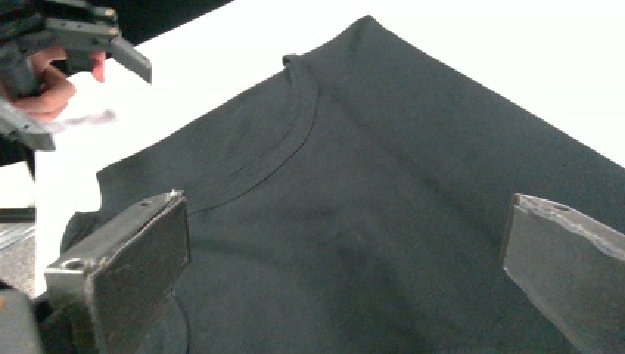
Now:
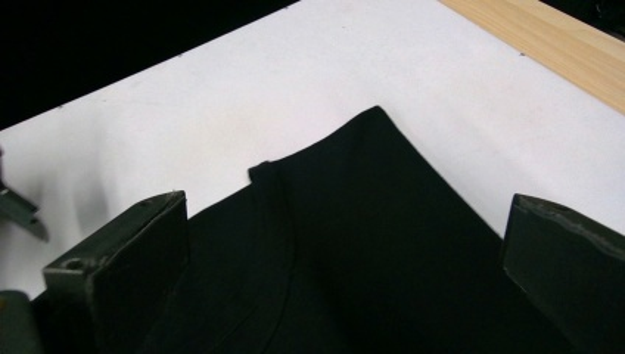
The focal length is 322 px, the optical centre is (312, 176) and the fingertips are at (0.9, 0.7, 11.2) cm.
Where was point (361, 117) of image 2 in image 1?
[356, 26]
